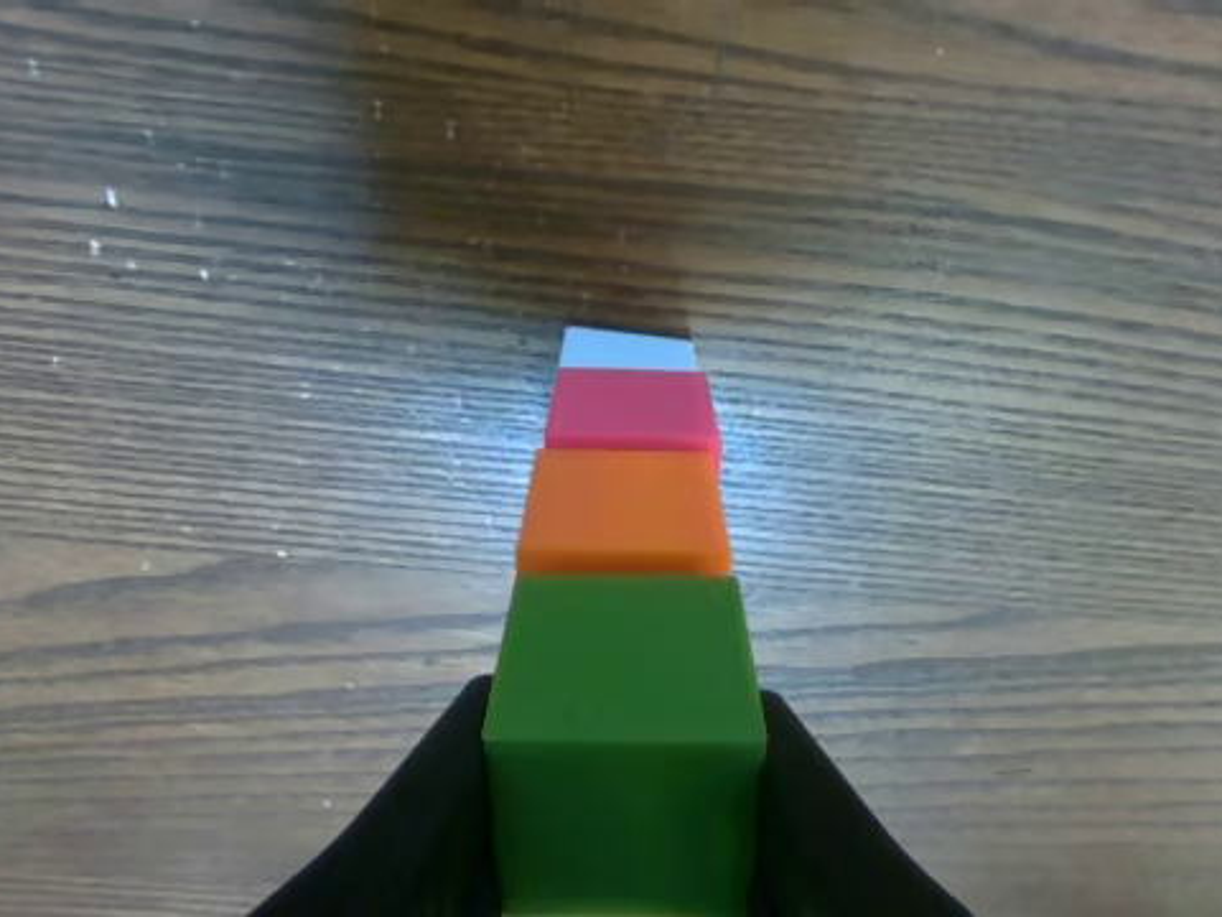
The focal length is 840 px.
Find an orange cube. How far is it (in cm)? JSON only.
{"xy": [627, 513], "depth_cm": 10.5}
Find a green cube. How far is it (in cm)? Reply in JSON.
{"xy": [627, 722], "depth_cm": 7.6}
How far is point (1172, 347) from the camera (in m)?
0.170
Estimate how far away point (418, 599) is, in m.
0.201
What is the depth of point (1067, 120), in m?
0.150
